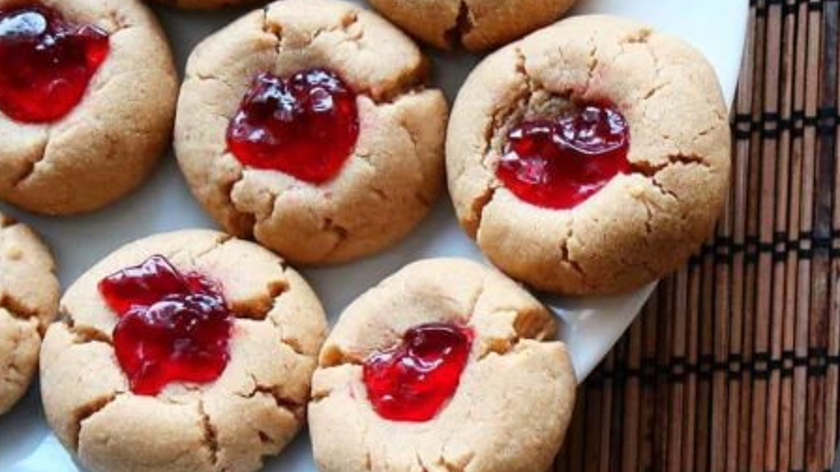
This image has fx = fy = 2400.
Depth of the red jam filling at (167, 326) from the viewer?
=> About 42.7 centimetres
From this photo, how wide is the red jam filling at (167, 326)?
=> About 2.2 centimetres
Estimate how far from the lens the golden brown cookie at (180, 362) is.
=> About 42.9 centimetres
